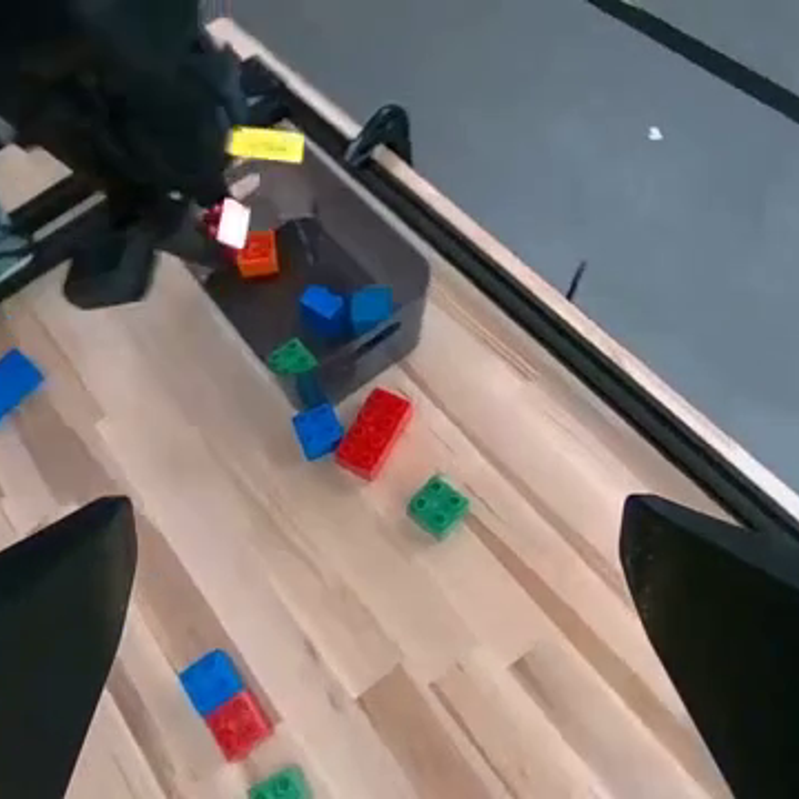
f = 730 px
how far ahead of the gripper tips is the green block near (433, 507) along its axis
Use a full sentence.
Looking down the gripper's axis, the fingertips are behind the green block near (433, 507) by 34.8 cm.
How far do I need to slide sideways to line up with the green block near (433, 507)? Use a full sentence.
Centering the tool tip on the green block near (433, 507) calls for a sideways translation of 6.8 cm to the right.
